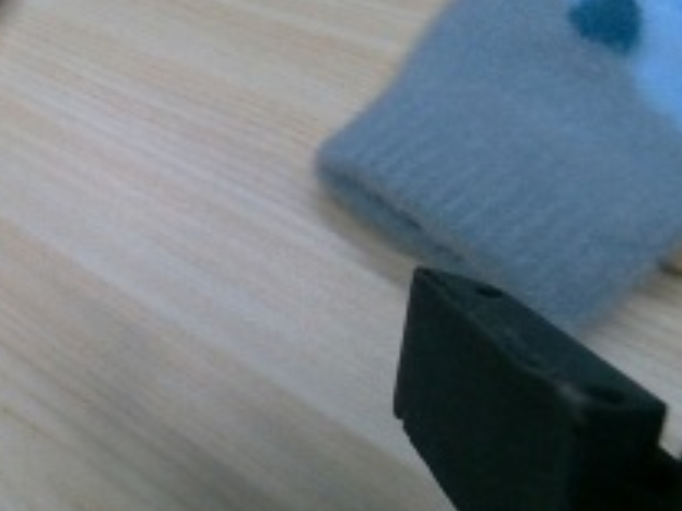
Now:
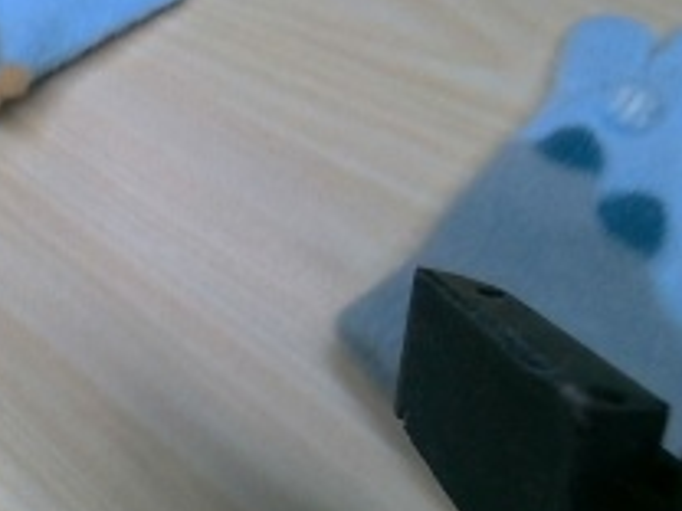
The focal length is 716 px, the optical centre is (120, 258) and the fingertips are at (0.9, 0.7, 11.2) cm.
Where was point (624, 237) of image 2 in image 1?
[598, 41]
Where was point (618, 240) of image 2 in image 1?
[592, 45]
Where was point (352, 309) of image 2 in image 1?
[331, 141]
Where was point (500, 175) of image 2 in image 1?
[467, 1]
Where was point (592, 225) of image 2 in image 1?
[564, 34]
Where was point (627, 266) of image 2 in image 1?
[605, 68]
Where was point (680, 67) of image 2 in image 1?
out of view
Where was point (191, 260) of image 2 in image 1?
[163, 134]
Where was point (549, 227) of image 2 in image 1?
[520, 43]
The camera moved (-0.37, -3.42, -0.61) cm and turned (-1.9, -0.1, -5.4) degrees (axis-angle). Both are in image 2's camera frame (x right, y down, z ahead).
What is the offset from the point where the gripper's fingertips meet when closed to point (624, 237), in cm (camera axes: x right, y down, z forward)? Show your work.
In image 1: (598, 41)
Lens distortion: small
With the camera's turn undone = (598, 41) rotated by (1.9, 0.1, 5.4) degrees = (624, 61)
Shift in y = 61 - 237 = -176 px
Pixels from centre = 61 - 258 = -197 px
Depth = (focal length * move down - pixels from centre * move ahead) / shift = (716 * (-3.42) - (-197) * (-0.61)) / (-176) = (-2448.72 - 120.17) / (-176) = -2568.89 / (-176) = 14.6 cm
Right of the camera = (x - centre x) * depth / focal length = (624 - 120) * 14.6 / 716 = 10.3 cm
Down from the camera = (y - centre y) * depth / focal length = (237 - 258) * 14.6 / 716 = -0.4 cm
Offset = (right, down, depth) - fingertips = (10.3, -0.4, 14.6) - (0.9, 0.7, 11.2) = (9.4, -1.1, 3.4) cm
Between the fingers? no
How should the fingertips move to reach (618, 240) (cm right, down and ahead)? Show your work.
In image 1: (592, 45)
Lens distortion: small
With the camera's turn undone = (592, 45) rotated by (1.9, 0.1, 5.4) degrees = (618, 65)
Shift in y = 65 - 240 = -175 px
Pixels from centre = 65 - 258 = -193 px
Depth = (focal length * move down - pixels from centre * move ahead) / shift = (716 * (-3.42) - (-193) * (-0.61)) / (-175) = (-2448.72 - 117.73) / (-175) = -2566.45 / (-175) = 14.7 cm
Right of the camera = (x - centre x) * depth / focal length = (618 - 120) * 14.7 / 716 = 10.2 cm
Down from the camera = (y - centre y) * depth / focal length = (240 - 258) * 14.7 / 716 = -0.4 cm
Offset = (right, down, depth) - fingertips = (10.2, -0.4, 14.7) - (0.9, 0.7, 11.2) = (9.3, -1.1, 3.5) cm
Between the fingers? no
